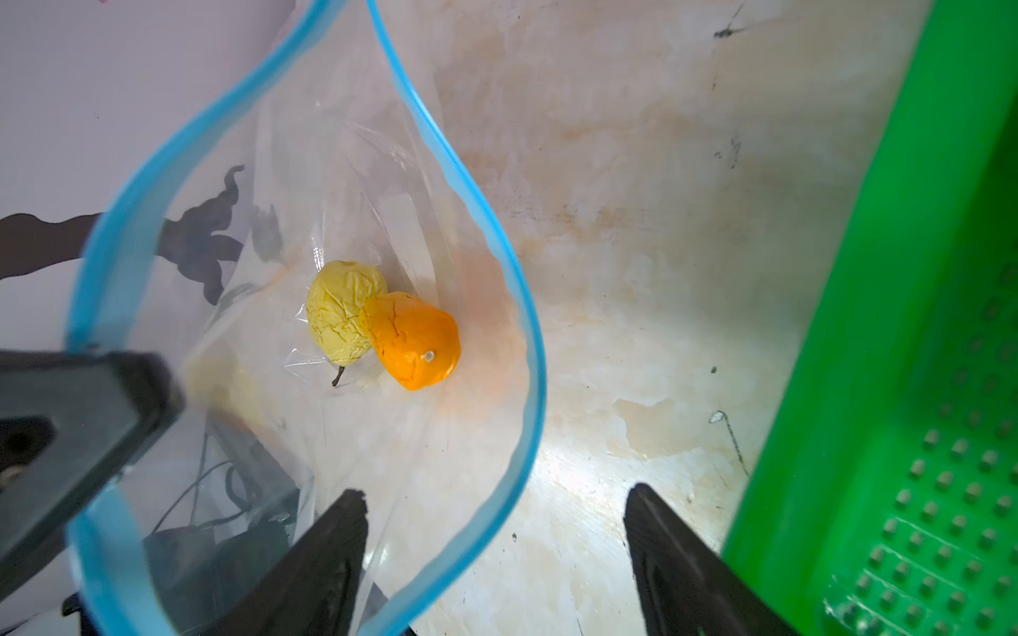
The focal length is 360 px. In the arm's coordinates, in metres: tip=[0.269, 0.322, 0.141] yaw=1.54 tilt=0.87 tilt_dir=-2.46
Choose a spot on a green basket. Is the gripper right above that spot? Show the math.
Green basket: pixel (875, 535)
Going straight down, the gripper lands at: (632, 430)
Error right in the picture ≈ 0.089 m
Error up in the picture ≈ -0.027 m
Picture right, in the arm's axes = (cos(yaw), sin(yaw)) = (cos(1.54), sin(1.54)) = (0.031, 1.000)
Picture up, in the arm's axes = (-sin(yaw), cos(yaw)) = (-1.000, 0.031)
Move = error right × picture right + error up × picture up = 0.089 × (0.031, 1.000) + (-0.027) × (-1.000, 0.031) = (0.030, 0.088) m
Goal = tip + move = (0.269, 0.322) + (0.030, 0.088) = (0.299, 0.410) m
Distance to move = √(0.030² + 0.088²) = 0.093 m
Lined up (within 0.02 m)? 0.093 ≥ 0.02, so no
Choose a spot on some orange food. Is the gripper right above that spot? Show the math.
Orange food: pixel (411, 332)
Going straight down, the gripper lands at: (632, 430)
Error right in the picture ≈ -0.108 m
Error up in the picture ≈ 0.051 m
Picture right, in the arm's axes = (cos(yaw), sin(yaw)) = (cos(1.54), sin(1.54)) = (0.031, 1.000)
Picture up, in the arm's axes = (-sin(yaw), cos(yaw)) = (-1.000, 0.031)
Move = error right × picture right + error up × picture up = -0.108 × (0.031, 1.000) + 0.051 × (-1.000, 0.031) = (-0.054, -0.106) m
Goal = tip + move = (0.269, 0.322) + (-0.054, -0.106) = (0.215, 0.216) m
Distance to move = √((-0.054)² + (-0.106)²) = 0.119 m
Lined up (within 0.02 m)? 0.119 ≥ 0.02, so no
